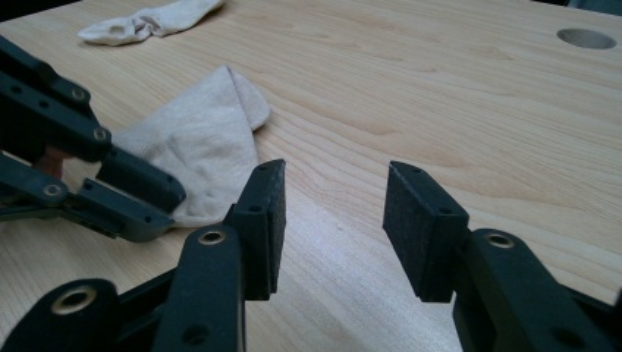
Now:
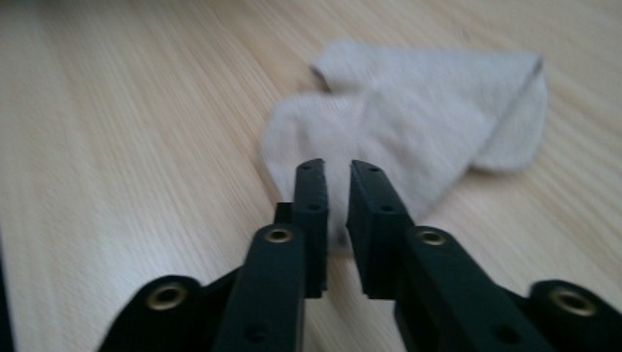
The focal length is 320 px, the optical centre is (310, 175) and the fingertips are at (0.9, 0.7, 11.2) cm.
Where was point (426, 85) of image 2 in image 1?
[191, 115]
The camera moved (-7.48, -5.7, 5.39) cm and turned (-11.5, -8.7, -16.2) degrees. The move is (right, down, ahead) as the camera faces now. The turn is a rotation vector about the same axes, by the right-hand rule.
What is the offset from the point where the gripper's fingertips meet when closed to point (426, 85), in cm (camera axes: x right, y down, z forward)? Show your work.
In image 1: (191, 115)
Lens distortion: small
Without the rotation = (191, 115) rotated by (11.5, 8.7, 16.2) degrees = (268, 24)
Shift in x = 268 - 426 = -158 px
Pixels from centre = 268 - 310 = -42 px
Depth = (focal length × move right - pixels from centre × move ahead) / shift = (320 × (-7.48) - (-42) × 5.39) / (-158) = (-2393.6 - (-226.38)) / (-158) = -2167.22 / (-158) = 13.7 cm
Right of the camera = (x - centre x) × depth / focal length = (426 - 310) × 13.7 / 320 = 5.0 cm
Down from the camera = (y - centre y) × depth / focal length = (85 - 175) × 13.7 / 320 = -3.9 cm
From the fingertips = (right, down, depth) - fingertips = (5.0, -3.9, 13.7) - (0.9, 0.7, 11.2) = (4.1, -4.6, 2.5) cm
Between the fingers? no
